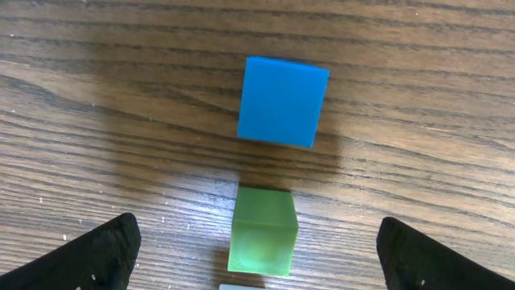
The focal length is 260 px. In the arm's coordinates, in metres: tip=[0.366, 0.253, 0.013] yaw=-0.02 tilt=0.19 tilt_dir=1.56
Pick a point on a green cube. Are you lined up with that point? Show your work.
Green cube: at (265, 225)
Where the gripper would land: (257, 224)
Error right in the picture ≈ 0.003 m
Error up in the picture ≈ 0.000 m
Picture right, in the arm's axes = (cos(yaw), sin(yaw)) = (cos(-0.02), sin(-0.02)) = (1.000, -0.020)
Picture up, in the arm's axes = (-sin(yaw), cos(yaw)) = (0.020, 1.000)
Move = error right × picture right + error up × picture up = 0.003 × (1.000, -0.020) + 0.000 × (0.020, 1.000) = (0.003, 0.000) m
New position = tip + move = (0.366, 0.253) + (0.003, 0.000) = (0.369, 0.253) m
Distance to move = √(0.003² + 0.000²) = 0.003 m
Lined up (within 0.02 m)? 0.003 < 0.02, so yes
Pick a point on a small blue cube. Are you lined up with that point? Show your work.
Small blue cube: at (285, 84)
Where the gripper would land: (257, 224)
Error right in the picture ≈ 0.008 m
Error up in the picture ≈ 0.053 m
Picture right, in the arm's axes = (cos(yaw), sin(yaw)) = (cos(-0.02), sin(-0.02)) = (1.000, -0.020)
Picture up, in the arm's axes = (-sin(yaw), cos(yaw)) = (0.020, 1.000)
Move = error right × picture right + error up × picture up = 0.008 × (1.000, -0.020) + 0.053 × (0.020, 1.000) = (0.009, 0.053) m
New position = tip + move = (0.366, 0.253) + (0.009, 0.053) = (0.375, 0.306) m
Distance to move = √(0.009² + 0.053²) = 0.054 m
Lined up (within 0.02 m)? 0.054 ≥ 0.02, so no
